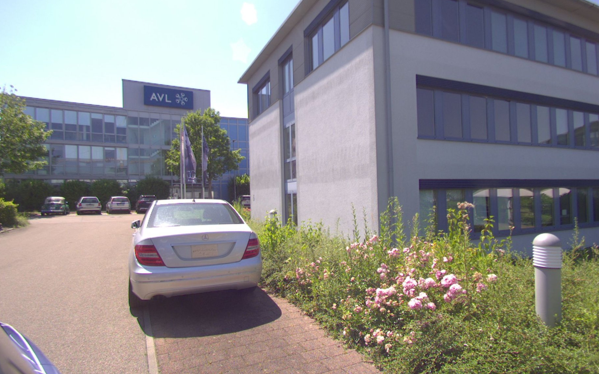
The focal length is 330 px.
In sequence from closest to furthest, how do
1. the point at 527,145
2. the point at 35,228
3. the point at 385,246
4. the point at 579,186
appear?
the point at 385,246, the point at 527,145, the point at 579,186, the point at 35,228

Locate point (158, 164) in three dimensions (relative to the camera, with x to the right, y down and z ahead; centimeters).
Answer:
(-1758, -267, 4023)

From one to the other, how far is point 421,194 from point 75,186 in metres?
33.5

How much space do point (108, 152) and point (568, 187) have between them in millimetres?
39737

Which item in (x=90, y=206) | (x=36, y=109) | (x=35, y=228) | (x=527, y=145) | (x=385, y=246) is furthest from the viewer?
(x=36, y=109)

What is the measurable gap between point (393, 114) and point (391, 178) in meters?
1.90

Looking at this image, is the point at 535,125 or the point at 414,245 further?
the point at 535,125

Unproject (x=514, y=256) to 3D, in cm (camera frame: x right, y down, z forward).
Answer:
(753, 237, 1170)

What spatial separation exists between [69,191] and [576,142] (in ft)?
125

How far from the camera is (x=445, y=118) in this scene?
1115 centimetres

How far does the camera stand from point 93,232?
47.2 feet

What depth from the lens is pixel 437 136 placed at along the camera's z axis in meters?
10.7

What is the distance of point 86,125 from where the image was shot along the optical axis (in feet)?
115

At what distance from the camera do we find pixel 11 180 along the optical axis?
31002 mm

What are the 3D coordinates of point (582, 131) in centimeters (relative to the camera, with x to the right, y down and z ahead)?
(1328, -253, 1574)

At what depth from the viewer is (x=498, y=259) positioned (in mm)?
11367

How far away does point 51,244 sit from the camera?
35.6 feet

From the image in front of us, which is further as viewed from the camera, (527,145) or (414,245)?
(527,145)

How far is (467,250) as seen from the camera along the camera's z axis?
10.9 meters

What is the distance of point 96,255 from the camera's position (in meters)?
8.49

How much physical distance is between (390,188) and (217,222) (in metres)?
6.34

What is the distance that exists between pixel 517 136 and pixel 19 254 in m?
16.9

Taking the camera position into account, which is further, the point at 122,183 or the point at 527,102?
the point at 122,183
